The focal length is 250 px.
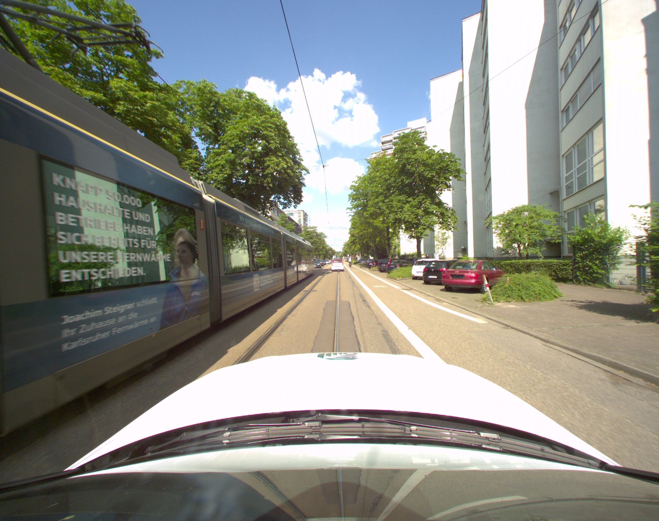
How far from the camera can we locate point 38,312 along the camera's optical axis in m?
2.11

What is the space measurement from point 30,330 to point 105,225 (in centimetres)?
118

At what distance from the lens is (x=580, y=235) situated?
11669mm

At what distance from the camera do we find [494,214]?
64.6 ft

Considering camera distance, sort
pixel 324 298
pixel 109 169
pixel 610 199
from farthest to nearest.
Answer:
pixel 610 199 → pixel 324 298 → pixel 109 169

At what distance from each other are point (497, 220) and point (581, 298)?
987cm

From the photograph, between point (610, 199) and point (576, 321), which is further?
point (610, 199)

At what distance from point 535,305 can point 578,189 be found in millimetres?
12595

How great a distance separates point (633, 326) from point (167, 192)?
29.2ft

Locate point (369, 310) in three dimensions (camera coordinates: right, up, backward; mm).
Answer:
(1074, -1531, -7422)

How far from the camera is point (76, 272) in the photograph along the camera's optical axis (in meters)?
2.39

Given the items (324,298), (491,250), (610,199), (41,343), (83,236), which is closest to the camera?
(41,343)

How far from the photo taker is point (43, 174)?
2.19m

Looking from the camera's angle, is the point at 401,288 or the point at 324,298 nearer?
the point at 324,298

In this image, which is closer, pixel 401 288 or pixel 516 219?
pixel 401 288

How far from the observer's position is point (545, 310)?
6.57 meters

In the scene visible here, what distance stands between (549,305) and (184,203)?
9.62 m

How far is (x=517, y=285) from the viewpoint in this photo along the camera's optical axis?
333 inches

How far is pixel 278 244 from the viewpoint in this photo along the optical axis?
11405 millimetres

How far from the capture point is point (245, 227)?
701cm

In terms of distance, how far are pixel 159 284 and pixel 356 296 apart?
297 inches

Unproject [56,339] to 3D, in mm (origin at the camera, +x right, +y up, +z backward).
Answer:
(-2496, -717, -2213)

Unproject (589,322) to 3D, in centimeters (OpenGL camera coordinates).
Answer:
(550, -136, -531)
